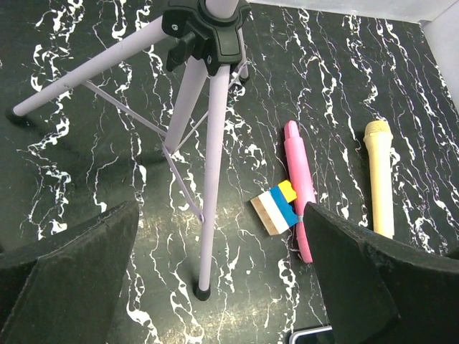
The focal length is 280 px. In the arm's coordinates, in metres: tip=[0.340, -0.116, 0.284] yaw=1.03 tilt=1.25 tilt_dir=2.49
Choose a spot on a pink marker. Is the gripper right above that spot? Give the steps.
Pink marker: at (297, 159)
Where the gripper would land: (161, 250)
Offset right in the image ≈ 0.200 m
Offset up in the image ≈ 0.146 m
Image right, in the arm's axes = (cos(yaw), sin(yaw)) = (cos(1.03), sin(1.03)) = (0.515, 0.857)
Image up, in the arm's axes = (-sin(yaw), cos(yaw)) = (-0.857, 0.515)
Move = offset right × image right + offset up × image up = 0.200 × (0.515, 0.857) + 0.146 × (-0.857, 0.515) = (-0.022, 0.247) m
New position = tip + move = (0.340, -0.116) + (-0.022, 0.247) = (0.318, 0.131) m
Distance to move = √((-0.022)² + 0.247²) = 0.248 m
Lined up (within 0.02 m)? 0.248 ≥ 0.02, so no
